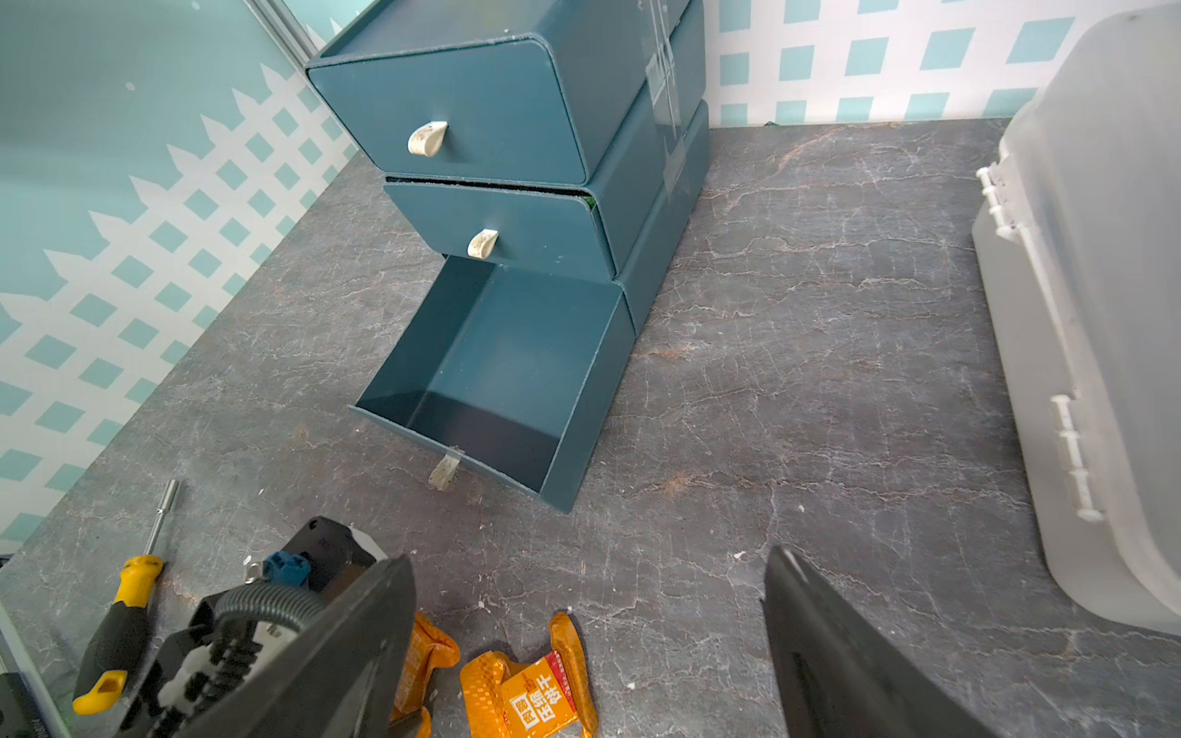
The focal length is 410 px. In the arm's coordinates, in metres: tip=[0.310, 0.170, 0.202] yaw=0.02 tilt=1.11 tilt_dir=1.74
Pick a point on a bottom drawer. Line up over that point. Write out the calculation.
Bottom drawer: at (499, 358)
Going straight down, the gripper lands at: (678, 645)
Offset right in the image: about -0.140 m
Offset up in the image: about 0.214 m
Image right, in the arm's axes = (cos(yaw), sin(yaw)) = (cos(0.02), sin(0.02)) = (1.000, 0.020)
Image up, in the arm's axes = (-sin(yaw), cos(yaw)) = (-0.020, 1.000)
Move = offset right * image right + offset up * image up = -0.140 * (1.000, 0.020) + 0.214 * (-0.020, 1.000) = (-0.144, 0.211) m
Target = tip + move = (0.310, 0.170) + (-0.144, 0.211) = (0.166, 0.381) m
Distance to move = sqrt((-0.144)^2 + 0.211^2) = 0.255 m
Lined up before moving (within 0.02 m)? 0.255 >= 0.02, so no
